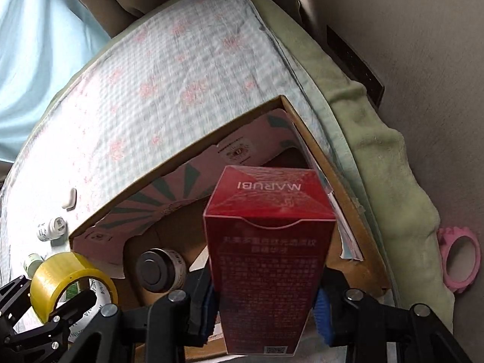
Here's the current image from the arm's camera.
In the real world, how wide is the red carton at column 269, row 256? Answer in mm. 39 mm
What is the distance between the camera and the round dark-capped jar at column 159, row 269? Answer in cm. 24 cm
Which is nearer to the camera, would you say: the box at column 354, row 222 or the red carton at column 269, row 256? the red carton
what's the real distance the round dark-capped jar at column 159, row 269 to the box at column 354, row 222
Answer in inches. 8 in
